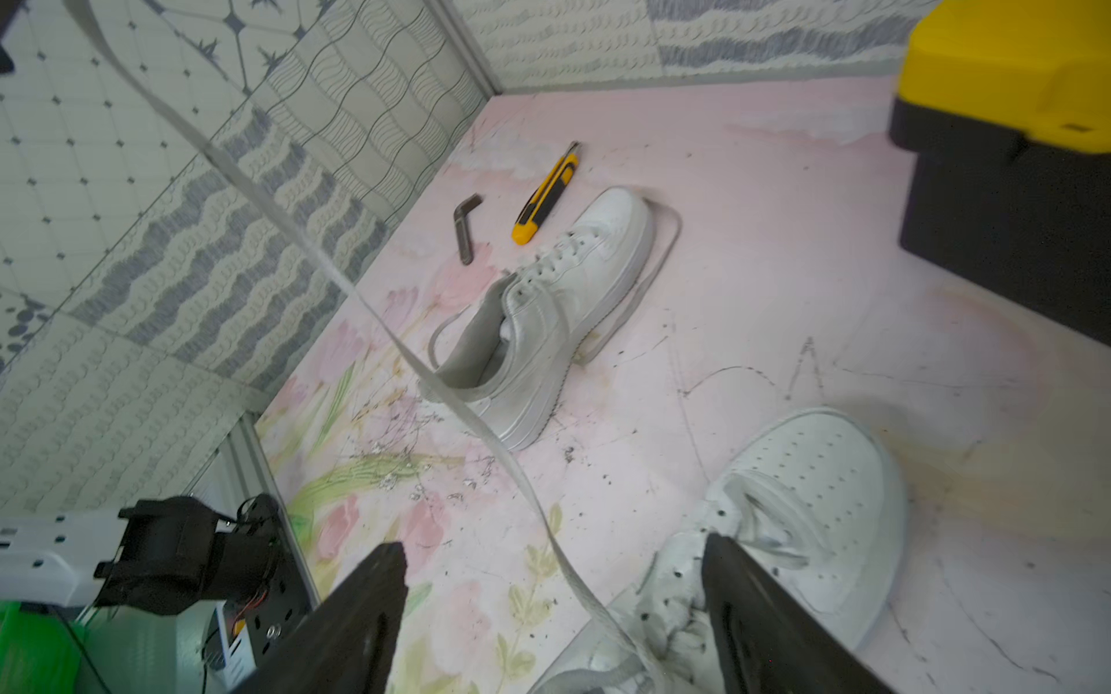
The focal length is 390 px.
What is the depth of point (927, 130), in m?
0.199
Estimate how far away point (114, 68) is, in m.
0.458
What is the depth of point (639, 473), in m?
0.312
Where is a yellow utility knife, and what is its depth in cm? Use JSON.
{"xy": [543, 198], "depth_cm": 50.4}
